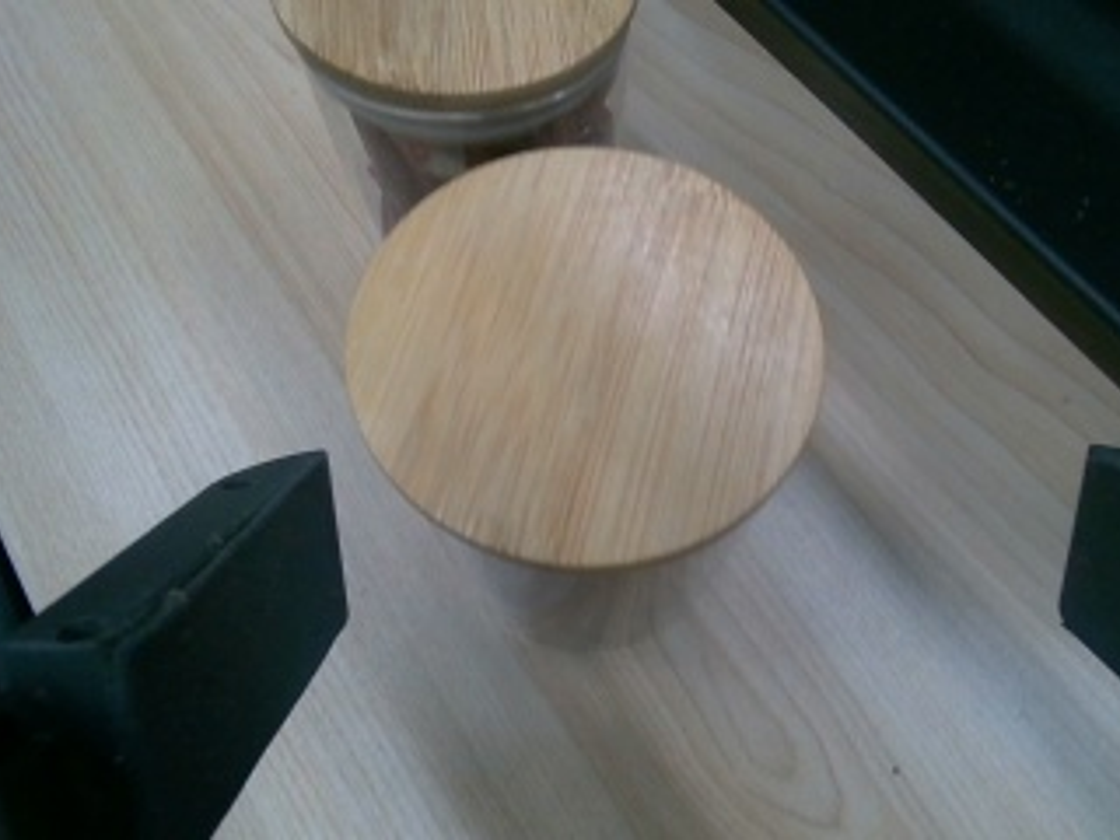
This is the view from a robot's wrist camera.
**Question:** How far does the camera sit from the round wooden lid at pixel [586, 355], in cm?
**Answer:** It's 10.6 cm away.

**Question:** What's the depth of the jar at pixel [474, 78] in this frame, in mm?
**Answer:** 127 mm from the camera.

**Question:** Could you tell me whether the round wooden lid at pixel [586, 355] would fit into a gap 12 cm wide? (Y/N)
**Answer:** Y

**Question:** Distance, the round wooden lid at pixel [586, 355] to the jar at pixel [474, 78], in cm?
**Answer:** Just about 5.6 cm.

